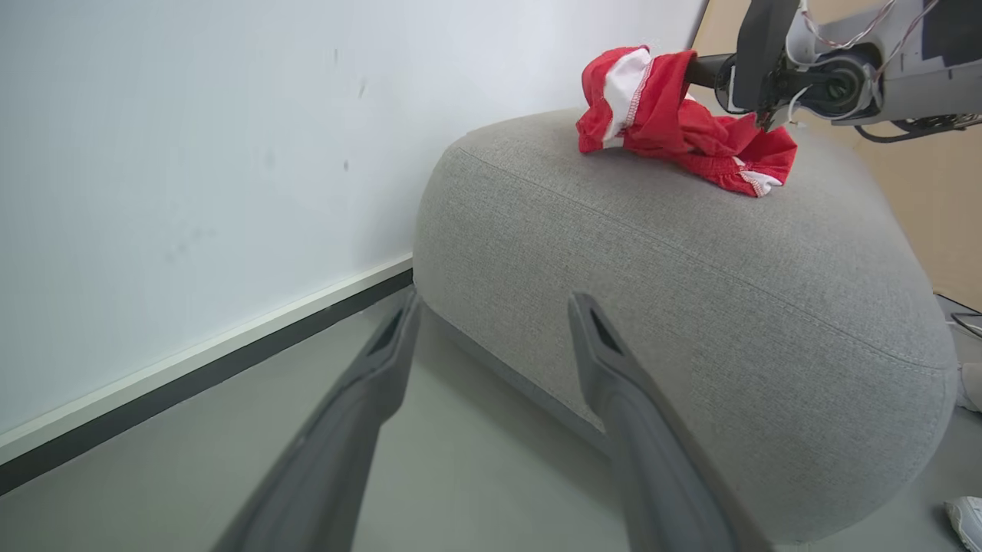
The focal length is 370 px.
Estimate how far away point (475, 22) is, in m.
0.52
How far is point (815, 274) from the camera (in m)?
0.29
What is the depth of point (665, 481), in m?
0.07
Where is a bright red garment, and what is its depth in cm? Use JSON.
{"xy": [646, 117], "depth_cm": 32.4}
